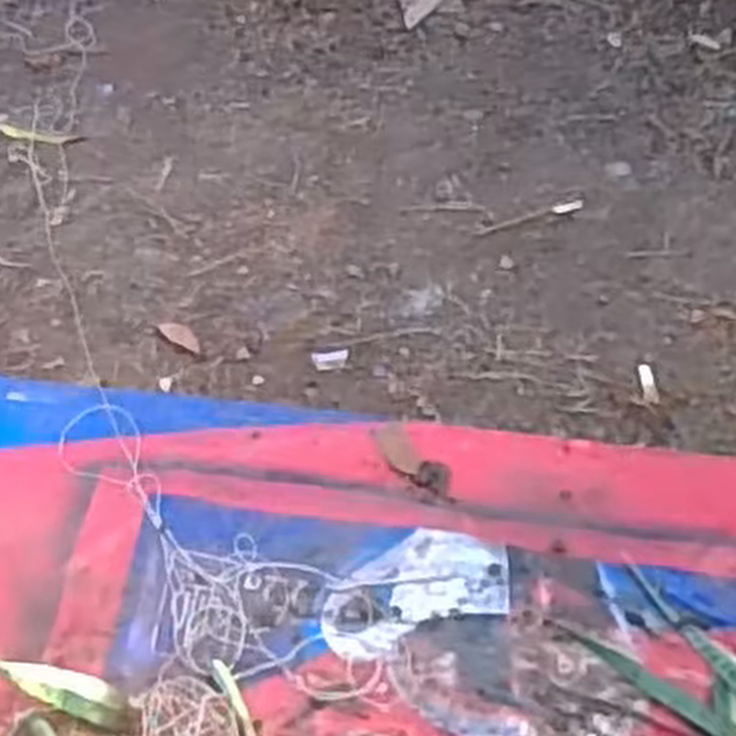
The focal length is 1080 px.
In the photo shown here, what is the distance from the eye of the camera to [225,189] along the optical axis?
1.150m

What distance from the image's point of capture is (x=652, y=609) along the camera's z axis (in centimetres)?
82.8

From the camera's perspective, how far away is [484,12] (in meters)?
1.430

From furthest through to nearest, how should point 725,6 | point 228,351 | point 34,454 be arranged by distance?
point 725,6 > point 228,351 > point 34,454

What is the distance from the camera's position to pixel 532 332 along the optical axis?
102.1 centimetres

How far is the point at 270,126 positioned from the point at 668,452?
1.930 ft

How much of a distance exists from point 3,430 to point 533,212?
58.2 cm

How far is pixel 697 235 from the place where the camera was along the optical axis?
1135mm

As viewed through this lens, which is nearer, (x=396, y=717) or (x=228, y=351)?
(x=396, y=717)

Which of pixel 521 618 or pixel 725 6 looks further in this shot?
pixel 725 6

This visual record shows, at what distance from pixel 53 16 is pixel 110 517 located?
0.852 m

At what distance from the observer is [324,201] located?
1.144 metres

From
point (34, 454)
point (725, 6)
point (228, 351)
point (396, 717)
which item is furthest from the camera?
point (725, 6)

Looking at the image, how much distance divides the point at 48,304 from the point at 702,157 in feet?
2.422

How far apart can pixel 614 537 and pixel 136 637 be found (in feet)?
1.204

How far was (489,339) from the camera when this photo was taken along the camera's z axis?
101.5cm

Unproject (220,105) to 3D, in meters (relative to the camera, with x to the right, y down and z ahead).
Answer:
(-0.180, -0.321, 1.273)

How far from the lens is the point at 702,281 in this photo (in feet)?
3.566

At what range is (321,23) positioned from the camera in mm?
1412

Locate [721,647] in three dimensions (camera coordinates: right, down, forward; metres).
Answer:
(0.241, 0.186, 0.806)

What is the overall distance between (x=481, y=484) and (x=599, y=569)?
10.9 cm

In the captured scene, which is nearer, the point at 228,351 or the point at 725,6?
the point at 228,351

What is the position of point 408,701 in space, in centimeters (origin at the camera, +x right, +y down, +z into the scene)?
(2.4, 21.4, 75.6)
